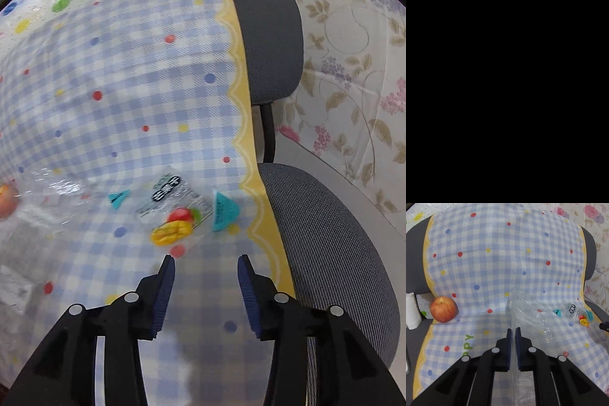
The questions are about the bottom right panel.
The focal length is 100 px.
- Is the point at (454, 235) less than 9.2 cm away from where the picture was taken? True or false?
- false
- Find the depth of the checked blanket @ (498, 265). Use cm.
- 22.7 cm
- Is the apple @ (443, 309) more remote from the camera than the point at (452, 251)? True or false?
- true
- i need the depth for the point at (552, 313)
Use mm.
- 270 mm
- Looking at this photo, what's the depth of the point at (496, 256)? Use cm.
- 21.3 cm
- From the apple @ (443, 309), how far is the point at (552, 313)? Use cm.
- 31.6 cm
